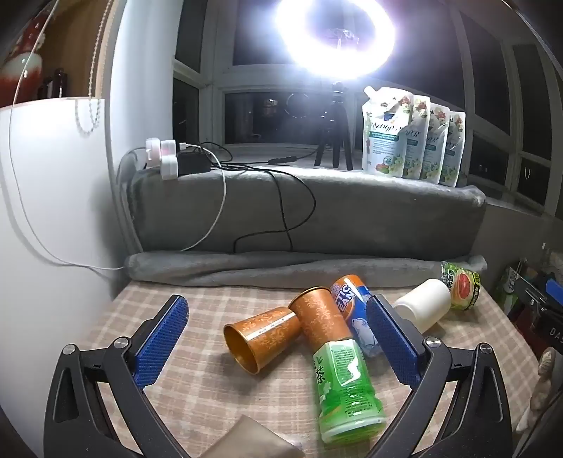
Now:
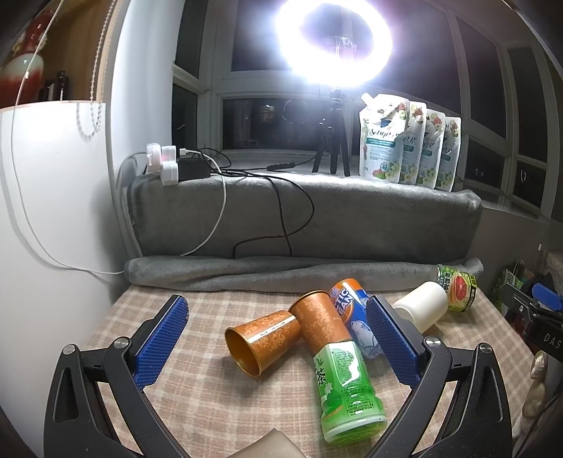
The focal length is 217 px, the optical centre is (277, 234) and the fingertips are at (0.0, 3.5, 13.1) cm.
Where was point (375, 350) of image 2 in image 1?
[376, 348]
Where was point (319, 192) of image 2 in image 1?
[321, 186]
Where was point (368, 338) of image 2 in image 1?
[369, 336]
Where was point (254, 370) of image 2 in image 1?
[252, 368]
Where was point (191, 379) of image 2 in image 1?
[189, 376]
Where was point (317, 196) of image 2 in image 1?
[318, 190]
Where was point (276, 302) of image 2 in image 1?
[276, 298]
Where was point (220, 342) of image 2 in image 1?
[219, 338]
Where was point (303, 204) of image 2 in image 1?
[305, 198]
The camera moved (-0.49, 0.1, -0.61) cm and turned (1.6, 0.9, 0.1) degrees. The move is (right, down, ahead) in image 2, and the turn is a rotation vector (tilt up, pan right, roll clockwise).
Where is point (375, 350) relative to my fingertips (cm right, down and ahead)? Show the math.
Same point in image 1: (376, 348)
Lens distortion: too large to triangulate
Estimated depth ~ 22.9 cm
Right of the camera ~ 12.5 cm
Down from the camera ~ 14.8 cm
Offset = (right, down, depth) - fingertips = (12.5, 14.8, 22.9) - (0.0, 3.5, 13.1) = (12.5, 11.3, 9.8) cm
Between the fingers? no
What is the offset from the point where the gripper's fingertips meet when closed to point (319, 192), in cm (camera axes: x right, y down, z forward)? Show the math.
Same point in image 1: (321, 186)
Lens distortion: small
With the camera's turn undone = (321, 186) rotated by (-1.6, -0.9, -0.1) degrees = (317, 192)
Parallax in x = 317 - 319 = -2 px, too small to triangulate
Estimated depth ~ 36.3 cm
Right of the camera ~ 7.2 cm
Down from the camera ~ -7.1 cm
Offset = (right, down, depth) - fingertips = (7.2, -7.1, 36.3) - (0.0, 3.5, 13.1) = (7.2, -10.6, 23.2) cm
Between the fingers? no
